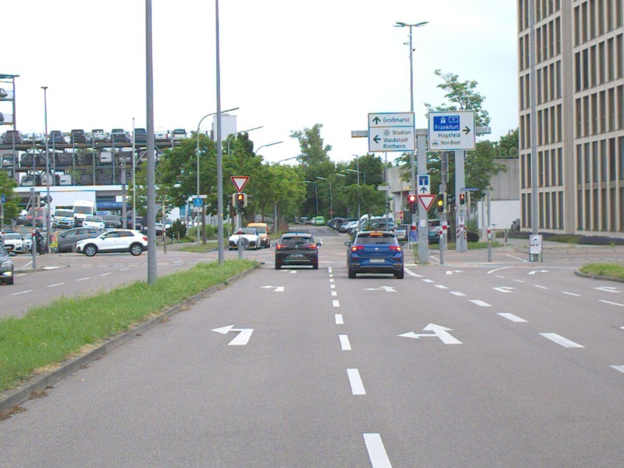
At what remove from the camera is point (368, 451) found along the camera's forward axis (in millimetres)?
12035

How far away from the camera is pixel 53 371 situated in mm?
16992

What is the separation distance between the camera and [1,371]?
620 inches

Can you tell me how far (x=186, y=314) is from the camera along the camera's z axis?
1195 inches

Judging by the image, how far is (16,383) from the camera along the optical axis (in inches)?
604

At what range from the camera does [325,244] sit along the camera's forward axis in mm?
68125

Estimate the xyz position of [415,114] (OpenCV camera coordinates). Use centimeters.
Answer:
(456, -525, 7704)

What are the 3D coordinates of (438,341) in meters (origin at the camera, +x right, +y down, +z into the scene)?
(1.76, 1.48, 24.08)

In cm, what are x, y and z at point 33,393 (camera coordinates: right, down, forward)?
(-244, 139, 1515)

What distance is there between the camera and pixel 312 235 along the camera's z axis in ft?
224

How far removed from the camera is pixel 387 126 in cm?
7704

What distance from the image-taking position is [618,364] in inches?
772
